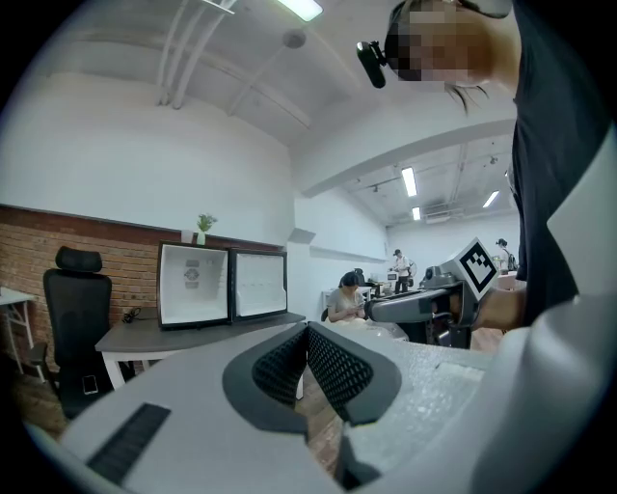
**Point (278, 223) from point (259, 207), distance (m)? Number only.**
0.30

**camera to point (326, 293) distance pls
Use m. Number only.**
2.48

**distance camera point (259, 207)
Use m. Number only.**
1.65

**How far does the camera sit from point (223, 296) (m)? Number only.**
0.84

**Need the farther of point (377, 253) and point (240, 146) from the camera.**
point (377, 253)

**Would you say point (278, 223) sits under 1 m away from the camera? (yes/no)**
No.

**Give me the range from the camera to point (303, 255). Use m. Number only.**
2.03

